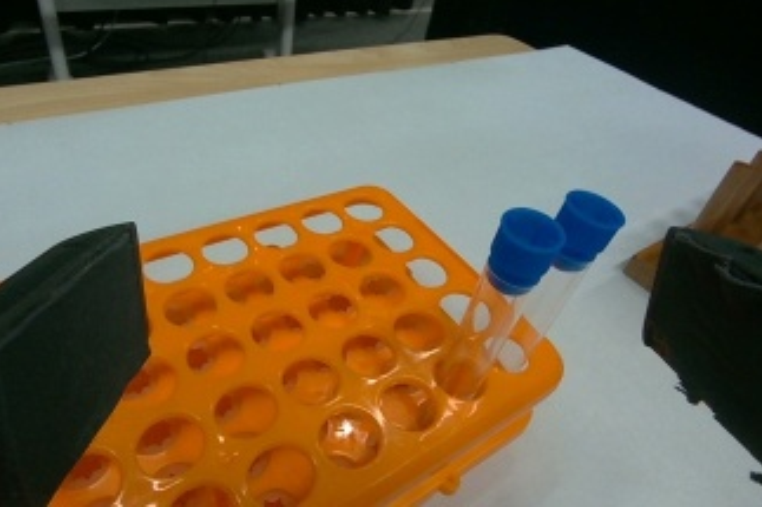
I need the orange plastic rack seen at [286, 409] at the blue cap seen at [529, 241]. Do I move it left or right in the picture?
right
quick one: in the image, would the blue cap seen at [529, 241] go down or up to get to the orange plastic rack seen at [286, 409]?
down
Estimate the width of the blue cap seen at [529, 241]: is it above 1 inch? (Y/N)
N.
